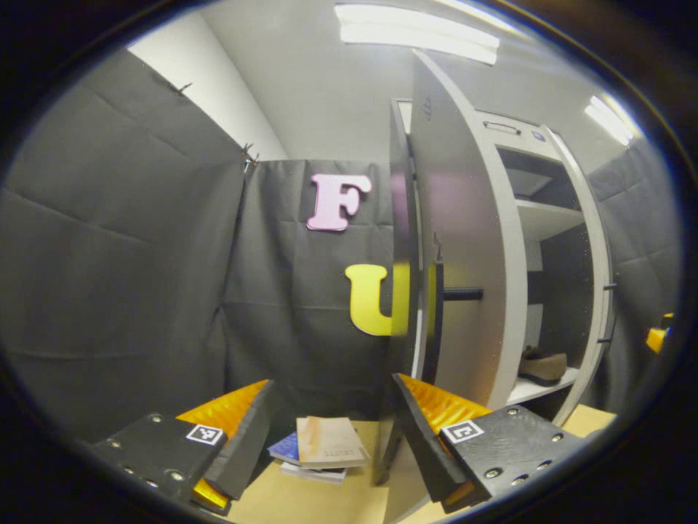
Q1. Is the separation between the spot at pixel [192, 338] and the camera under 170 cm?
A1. yes

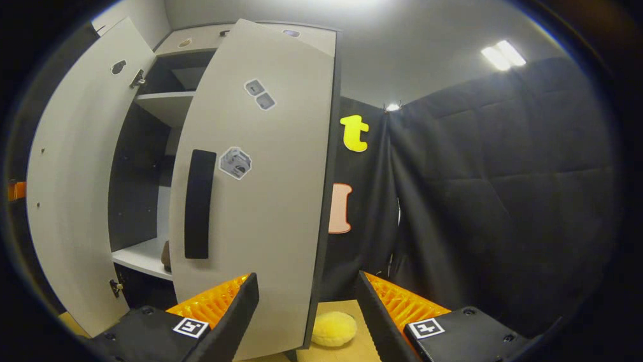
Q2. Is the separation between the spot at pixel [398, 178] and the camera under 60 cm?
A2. no

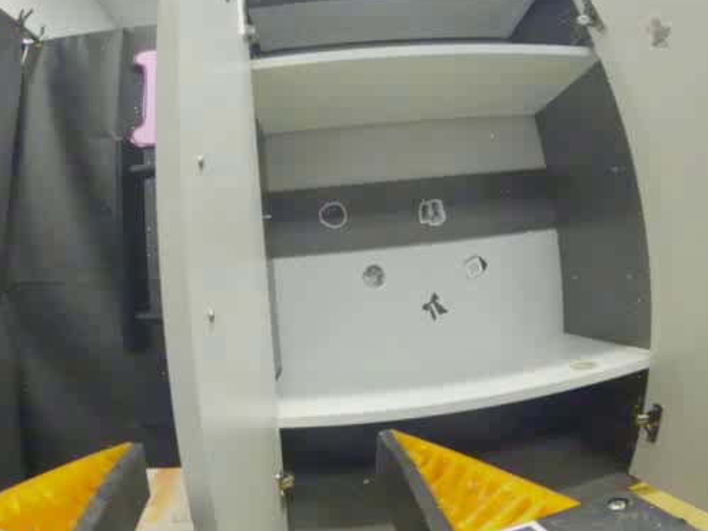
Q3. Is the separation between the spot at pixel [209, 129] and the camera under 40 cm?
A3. yes

